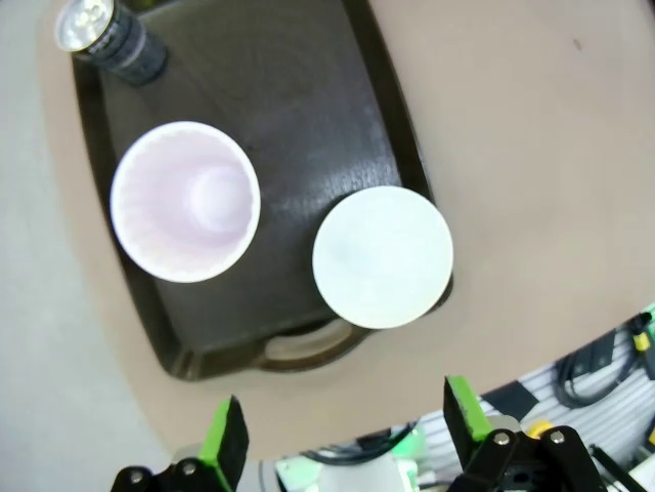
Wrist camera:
farther object (the white round bowl at (381, 257) | the surface at (265, 325)): The surface at (265, 325).
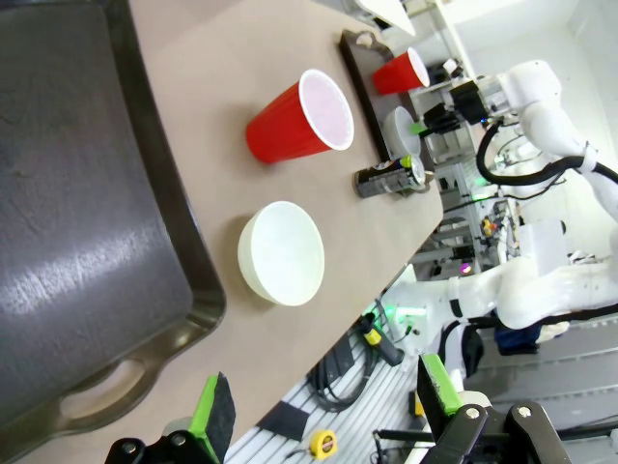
farther object (the white bowl at (282, 253) | the can at (391, 178)): The can.
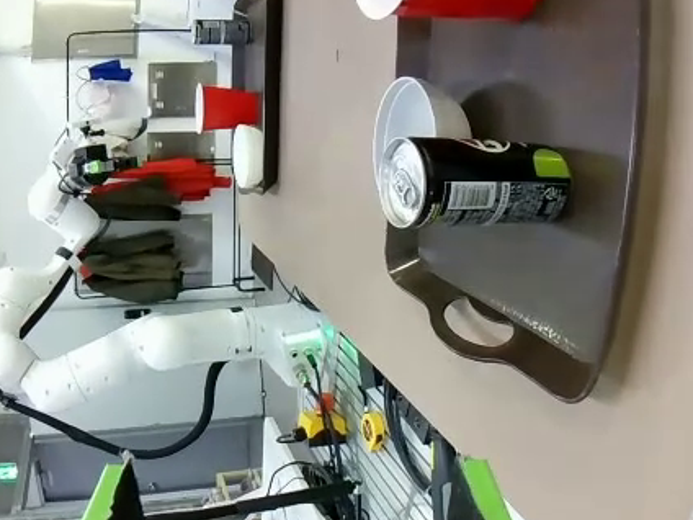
farther object (the surface at (518, 149) | the surface at (188, 185)): The surface at (188, 185).
